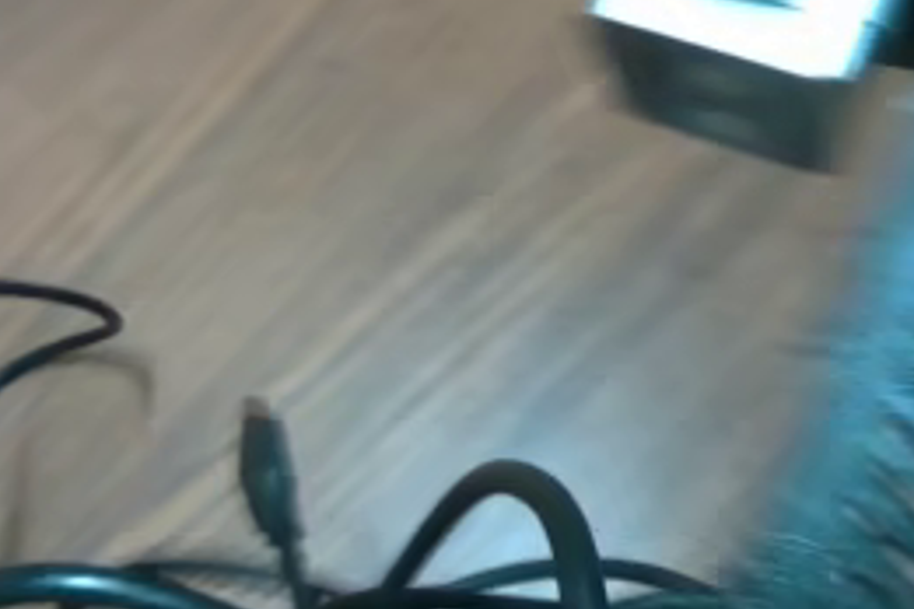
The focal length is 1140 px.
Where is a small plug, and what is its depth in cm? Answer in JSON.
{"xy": [267, 463], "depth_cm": 36.7}
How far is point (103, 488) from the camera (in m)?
0.365
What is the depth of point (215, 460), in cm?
36.8
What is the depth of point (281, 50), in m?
0.439
